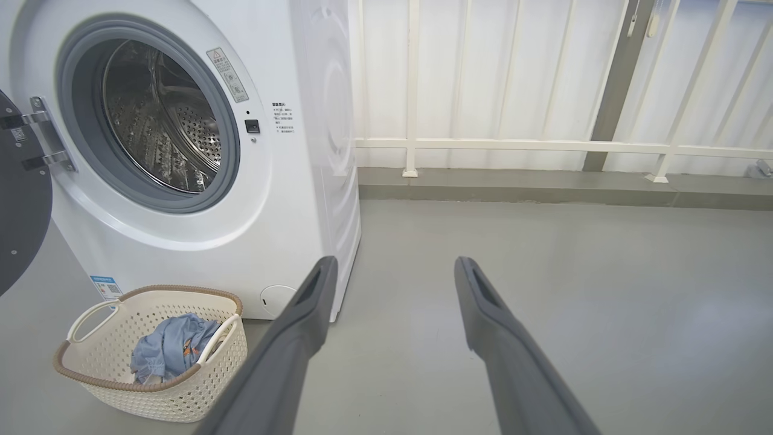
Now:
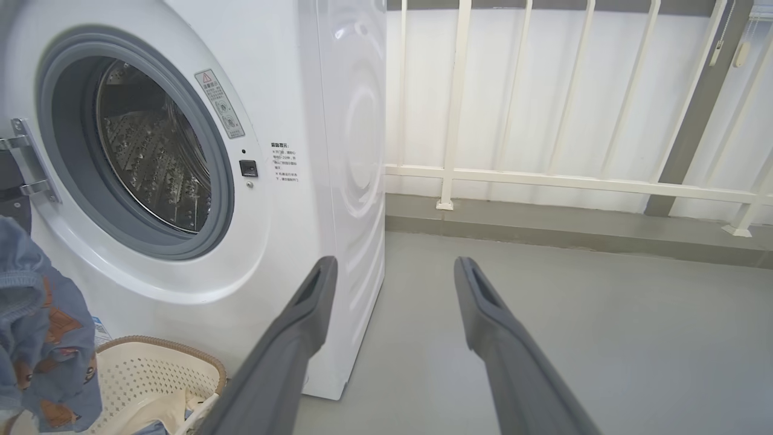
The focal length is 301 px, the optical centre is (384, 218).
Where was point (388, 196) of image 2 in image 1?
[358, 167]
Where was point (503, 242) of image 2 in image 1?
[463, 201]
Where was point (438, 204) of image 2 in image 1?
[404, 172]
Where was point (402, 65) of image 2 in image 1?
[364, 45]
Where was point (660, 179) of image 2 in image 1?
[592, 137]
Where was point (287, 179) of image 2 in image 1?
[286, 131]
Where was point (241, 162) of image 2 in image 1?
[246, 121]
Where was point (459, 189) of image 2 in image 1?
[422, 158]
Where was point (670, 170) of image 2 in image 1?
[600, 130]
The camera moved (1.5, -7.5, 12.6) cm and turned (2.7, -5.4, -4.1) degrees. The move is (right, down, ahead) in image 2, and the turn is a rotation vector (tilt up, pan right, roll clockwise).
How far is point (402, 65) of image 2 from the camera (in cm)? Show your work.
Same point in image 1: (364, 45)
Lens distortion: small
Without the rotation = (364, 45) rotated by (-2.7, 5.4, 4.1) degrees = (404, 63)
Shift in x = 404 - 402 = 2 px, too small to triangulate
Depth ≈ 105.9 cm
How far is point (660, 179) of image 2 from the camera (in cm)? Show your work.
Same point in image 1: (592, 137)
Lens distortion: too large to triangulate
Depth ≈ 108.8 cm
